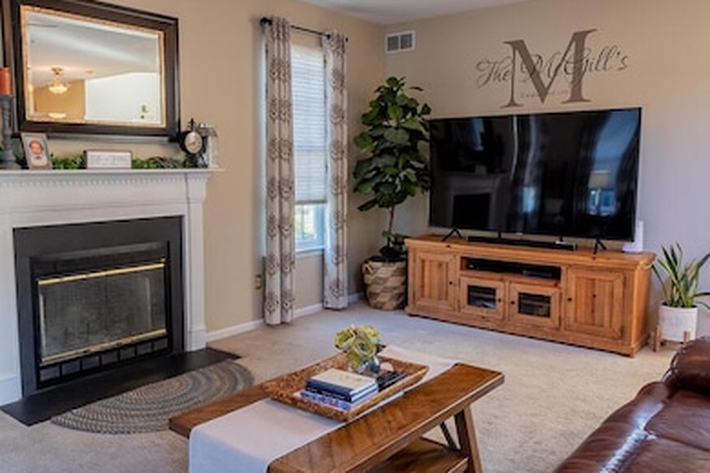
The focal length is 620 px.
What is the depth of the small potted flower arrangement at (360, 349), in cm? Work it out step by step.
Edge pixels: (361, 324), (361, 372)
Actual size ≈ 18.5 cm
Apparent size = 372 - 324 = 48 px
Distance from the camera = focal length × actual size / apparent size = 620 × 18.5 / 48 = 239.0 cm
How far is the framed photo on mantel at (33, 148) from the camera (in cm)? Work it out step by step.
Edge pixels: (33, 132), (38, 169)
Actual size ≈ 20.9 cm
Apparent size = √((38 - 33)² + (169 - 132)²) = 37 px
Distance from the camera = focal length × actual size / apparent size = 620 × 20.9 / 37 = 350.2 cm
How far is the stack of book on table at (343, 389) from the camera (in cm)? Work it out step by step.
Edge pixels: (308, 378), (375, 395)
Actual size ≈ 24.5 cm
Apparent size = √((375 - 308)² + (395 - 378)²) = 69 px
Distance from the camera = focal length × actual size / apparent size = 620 × 24.5 / 69 = 220.1 cm
